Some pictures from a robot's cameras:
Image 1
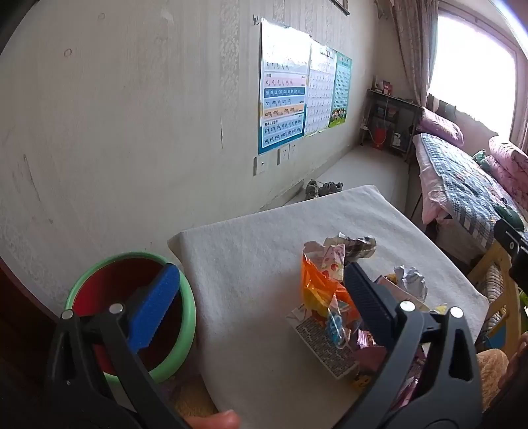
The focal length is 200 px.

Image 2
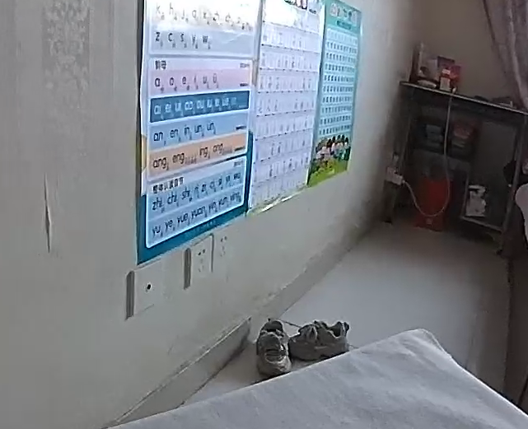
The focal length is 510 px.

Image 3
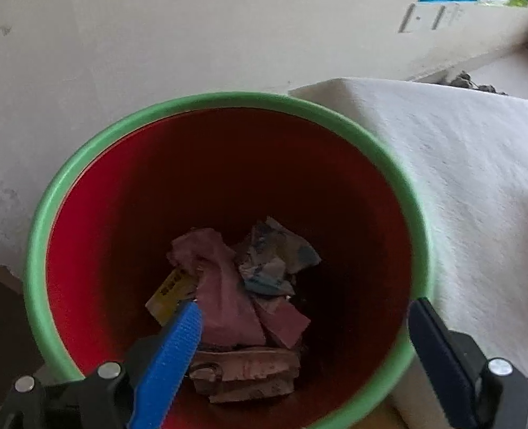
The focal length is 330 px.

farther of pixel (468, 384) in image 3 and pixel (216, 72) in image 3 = Pixel (216, 72) in image 3
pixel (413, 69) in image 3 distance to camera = 0.881 metres
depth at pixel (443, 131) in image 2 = 2.677 metres
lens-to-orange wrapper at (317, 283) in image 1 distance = 0.227 metres
